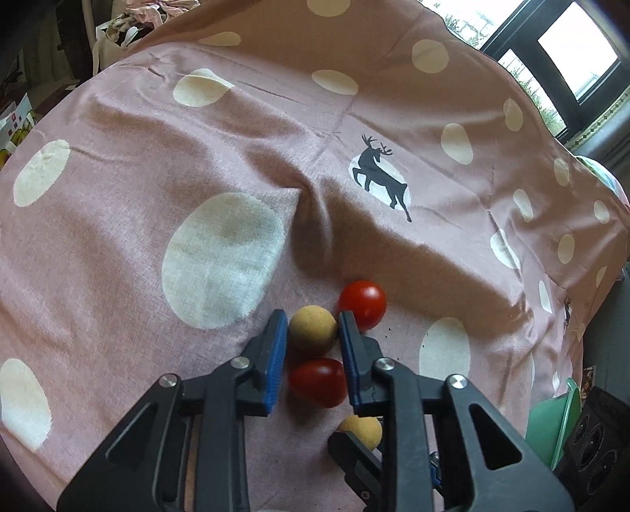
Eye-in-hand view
In camera coordinates, the tan fruit @ column 313, row 325 has a depth of 0.113 m.
The red tomato @ column 362, row 303 appears at a camera distance of 0.129 m.
The spot at column 323, row 429 sits 0.111 m from the camera.
The spot at column 229, row 275 has a depth from the camera of 0.104 m.
